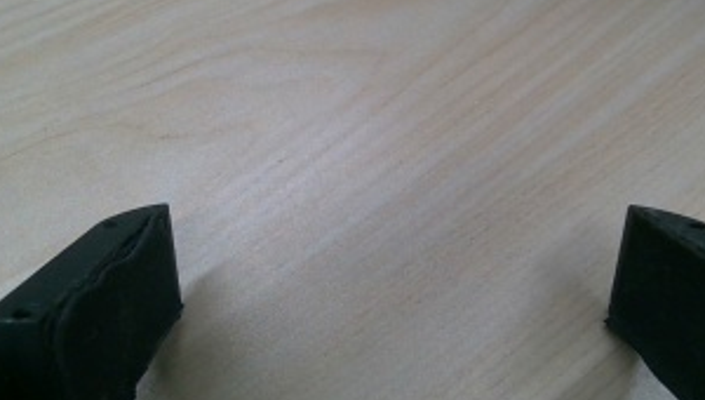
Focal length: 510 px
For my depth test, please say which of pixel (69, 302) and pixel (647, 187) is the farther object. Pixel (647, 187).
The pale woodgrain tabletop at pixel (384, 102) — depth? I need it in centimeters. 12.3cm.
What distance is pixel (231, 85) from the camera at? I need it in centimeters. 12.6cm.
